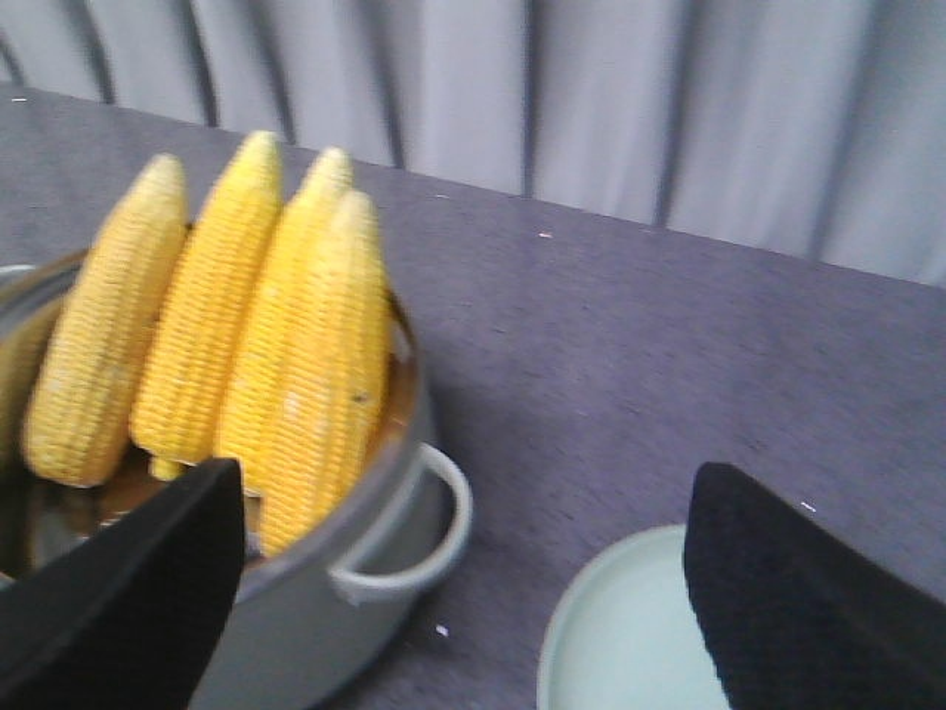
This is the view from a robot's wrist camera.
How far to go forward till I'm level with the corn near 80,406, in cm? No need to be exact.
24 cm.
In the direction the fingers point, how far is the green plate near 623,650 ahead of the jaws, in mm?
197 mm.
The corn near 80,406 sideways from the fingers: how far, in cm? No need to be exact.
20 cm to the left.
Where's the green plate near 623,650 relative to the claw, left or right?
Right.
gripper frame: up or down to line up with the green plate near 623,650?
Down.
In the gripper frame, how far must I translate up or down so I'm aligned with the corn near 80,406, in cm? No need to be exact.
10 cm down.
